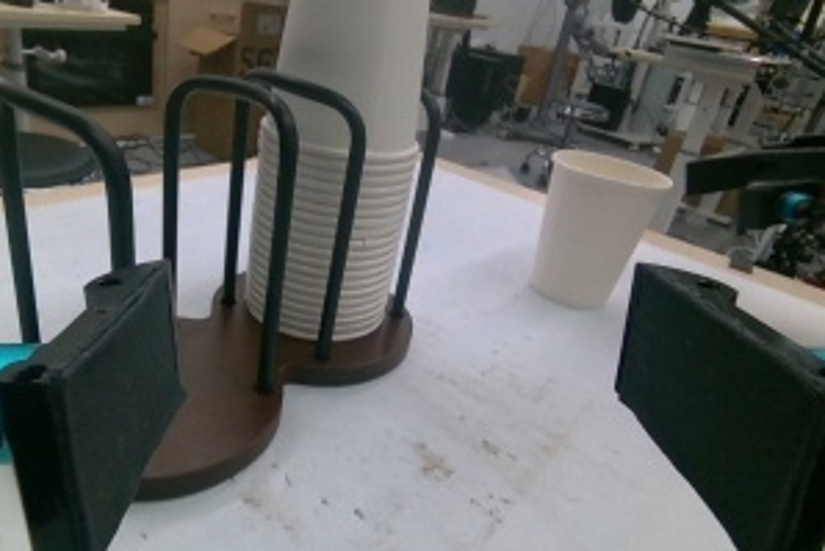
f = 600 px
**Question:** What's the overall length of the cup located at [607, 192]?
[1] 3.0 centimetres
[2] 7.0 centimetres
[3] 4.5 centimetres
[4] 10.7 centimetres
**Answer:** 4

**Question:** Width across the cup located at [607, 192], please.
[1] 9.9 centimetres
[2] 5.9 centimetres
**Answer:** 2

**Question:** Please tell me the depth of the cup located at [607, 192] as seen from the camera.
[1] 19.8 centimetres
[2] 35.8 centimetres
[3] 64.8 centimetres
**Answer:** 2

